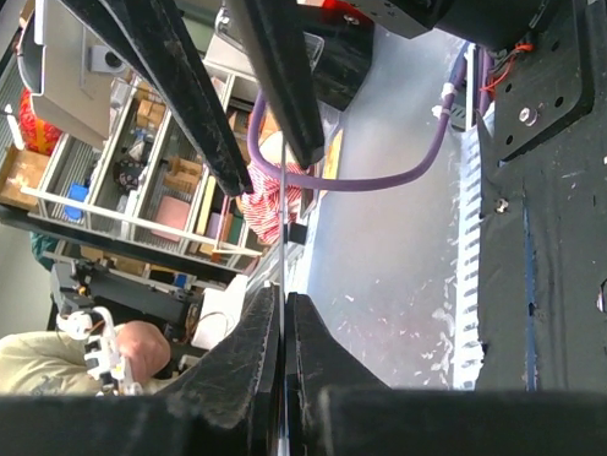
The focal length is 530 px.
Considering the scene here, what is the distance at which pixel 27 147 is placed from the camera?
3658 mm

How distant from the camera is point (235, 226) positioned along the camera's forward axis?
3.938 m

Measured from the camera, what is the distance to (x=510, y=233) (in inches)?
11.89

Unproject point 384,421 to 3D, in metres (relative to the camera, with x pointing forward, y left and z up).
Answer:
(0.033, -0.005, -0.012)

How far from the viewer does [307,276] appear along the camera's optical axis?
688mm

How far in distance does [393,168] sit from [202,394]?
0.456 meters

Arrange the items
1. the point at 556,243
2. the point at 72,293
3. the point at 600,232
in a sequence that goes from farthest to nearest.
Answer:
1. the point at 72,293
2. the point at 556,243
3. the point at 600,232

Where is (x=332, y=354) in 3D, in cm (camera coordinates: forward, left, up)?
(9.3, -0.5, -2.2)

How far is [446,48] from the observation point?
47.3 centimetres

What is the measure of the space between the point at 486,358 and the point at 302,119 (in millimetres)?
236

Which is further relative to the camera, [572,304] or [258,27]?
[572,304]

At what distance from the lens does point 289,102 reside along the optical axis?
9.7 cm

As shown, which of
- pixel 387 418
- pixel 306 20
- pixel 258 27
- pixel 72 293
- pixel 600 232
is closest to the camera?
pixel 387 418

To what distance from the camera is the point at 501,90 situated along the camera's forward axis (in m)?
0.347

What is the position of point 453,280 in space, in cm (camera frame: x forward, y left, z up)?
(34.8, -9.8, -3.4)

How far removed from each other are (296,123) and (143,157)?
4.023 meters

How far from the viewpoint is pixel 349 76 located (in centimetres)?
69.2

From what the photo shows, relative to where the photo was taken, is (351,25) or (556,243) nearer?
(556,243)

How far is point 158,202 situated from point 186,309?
292.9cm

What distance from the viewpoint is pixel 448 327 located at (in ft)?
1.111

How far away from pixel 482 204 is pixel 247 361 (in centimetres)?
28.0

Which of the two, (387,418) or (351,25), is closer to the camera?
(387,418)

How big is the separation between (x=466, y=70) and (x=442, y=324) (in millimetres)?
202
